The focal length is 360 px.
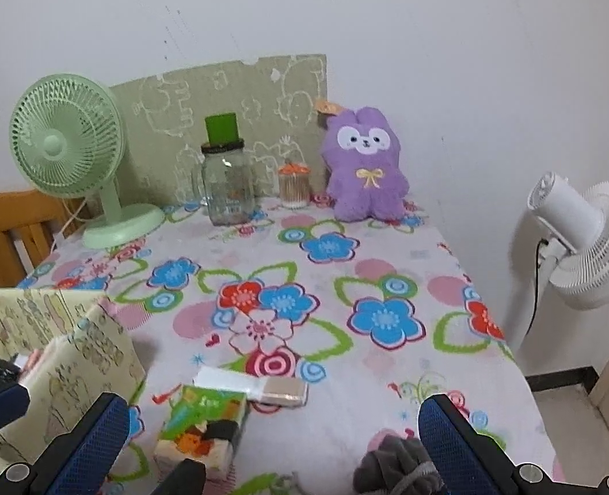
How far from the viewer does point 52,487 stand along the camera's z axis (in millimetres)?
50

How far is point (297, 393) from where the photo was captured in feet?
0.85

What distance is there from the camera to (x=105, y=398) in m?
0.09

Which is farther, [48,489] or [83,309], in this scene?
[83,309]

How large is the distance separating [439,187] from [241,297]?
50.6cm

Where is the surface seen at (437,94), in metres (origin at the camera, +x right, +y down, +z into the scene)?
(0.263, -0.307, 0.618)

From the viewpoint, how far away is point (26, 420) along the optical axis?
144 millimetres

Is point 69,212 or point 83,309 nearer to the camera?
point 83,309

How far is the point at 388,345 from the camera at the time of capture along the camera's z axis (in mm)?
320

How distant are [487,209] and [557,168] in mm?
220

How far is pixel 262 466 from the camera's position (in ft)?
0.70

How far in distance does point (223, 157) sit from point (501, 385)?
19.20 inches

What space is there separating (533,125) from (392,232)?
0.46 m

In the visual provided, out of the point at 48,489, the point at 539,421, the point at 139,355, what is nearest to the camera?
the point at 48,489

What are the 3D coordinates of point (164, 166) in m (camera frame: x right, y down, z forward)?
(-0.286, -0.176, 0.689)

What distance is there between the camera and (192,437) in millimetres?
215

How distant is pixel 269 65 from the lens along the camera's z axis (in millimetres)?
603

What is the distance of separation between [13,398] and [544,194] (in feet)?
2.48

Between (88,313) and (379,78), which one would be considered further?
(379,78)

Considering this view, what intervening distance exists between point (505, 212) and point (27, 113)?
95.1 centimetres

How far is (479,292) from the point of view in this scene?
32.33 inches

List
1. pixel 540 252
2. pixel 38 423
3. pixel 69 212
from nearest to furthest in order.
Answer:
pixel 38 423 < pixel 540 252 < pixel 69 212

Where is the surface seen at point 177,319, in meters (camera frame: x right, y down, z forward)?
(-0.141, 0.078, 0.369)
